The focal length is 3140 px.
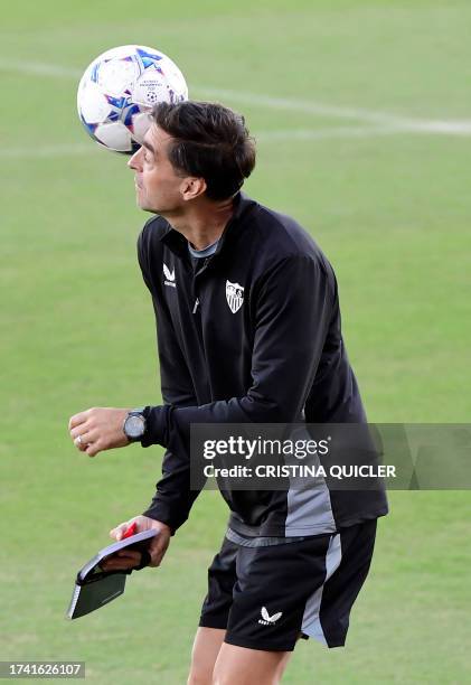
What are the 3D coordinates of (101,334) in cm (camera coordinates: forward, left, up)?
(2355, 101, 6)

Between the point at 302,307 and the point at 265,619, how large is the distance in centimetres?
111

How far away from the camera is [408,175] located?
31969mm

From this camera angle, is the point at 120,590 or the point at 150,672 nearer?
the point at 120,590

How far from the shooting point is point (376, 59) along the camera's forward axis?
43062 millimetres

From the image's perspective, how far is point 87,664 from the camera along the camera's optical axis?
42.2ft

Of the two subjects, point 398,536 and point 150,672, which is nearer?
point 150,672

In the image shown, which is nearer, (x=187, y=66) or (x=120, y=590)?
(x=120, y=590)

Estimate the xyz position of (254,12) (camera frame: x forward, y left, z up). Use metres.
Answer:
(50.97, -0.31, 5.35)

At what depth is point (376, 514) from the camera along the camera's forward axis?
9.97 m

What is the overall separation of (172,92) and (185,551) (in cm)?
444

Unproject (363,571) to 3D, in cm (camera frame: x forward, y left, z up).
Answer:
(1013, -41, -74)

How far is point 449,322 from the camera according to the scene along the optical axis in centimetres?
2352

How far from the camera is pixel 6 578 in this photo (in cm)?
1505

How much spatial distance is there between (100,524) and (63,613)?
102 inches

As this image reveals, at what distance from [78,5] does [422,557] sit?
40.0 meters

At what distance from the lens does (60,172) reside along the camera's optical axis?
33.5m

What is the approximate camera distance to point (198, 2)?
2112 inches

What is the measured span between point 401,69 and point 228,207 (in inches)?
1271

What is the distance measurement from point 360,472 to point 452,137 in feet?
82.4

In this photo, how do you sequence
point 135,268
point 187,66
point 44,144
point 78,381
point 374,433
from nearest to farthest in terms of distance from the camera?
point 374,433 → point 78,381 → point 135,268 → point 44,144 → point 187,66

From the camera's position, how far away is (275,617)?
9719 mm

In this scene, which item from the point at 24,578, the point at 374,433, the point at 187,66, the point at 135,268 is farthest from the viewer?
the point at 187,66
